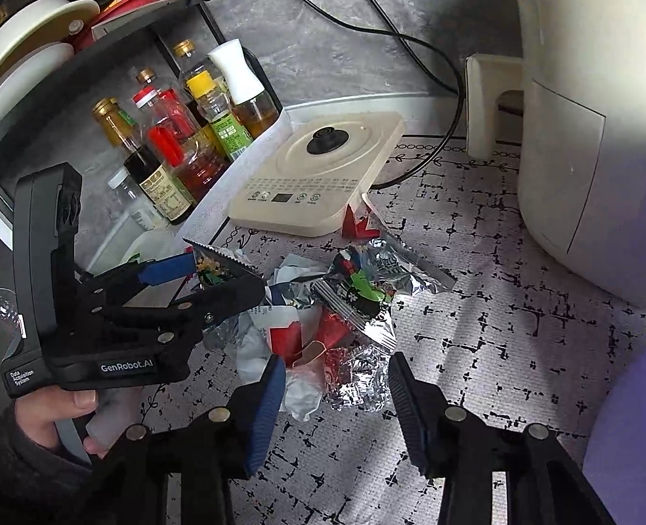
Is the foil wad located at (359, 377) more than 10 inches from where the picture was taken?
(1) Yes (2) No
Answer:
2
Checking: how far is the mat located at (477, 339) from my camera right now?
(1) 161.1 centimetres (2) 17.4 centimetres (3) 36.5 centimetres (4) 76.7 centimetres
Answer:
2
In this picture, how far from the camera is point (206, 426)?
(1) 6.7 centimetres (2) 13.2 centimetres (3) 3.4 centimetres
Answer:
1
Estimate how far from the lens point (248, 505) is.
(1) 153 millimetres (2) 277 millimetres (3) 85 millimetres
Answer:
1
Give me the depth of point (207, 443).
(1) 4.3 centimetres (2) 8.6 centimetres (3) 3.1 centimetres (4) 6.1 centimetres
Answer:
4
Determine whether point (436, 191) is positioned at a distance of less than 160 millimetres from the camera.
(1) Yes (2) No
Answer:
2
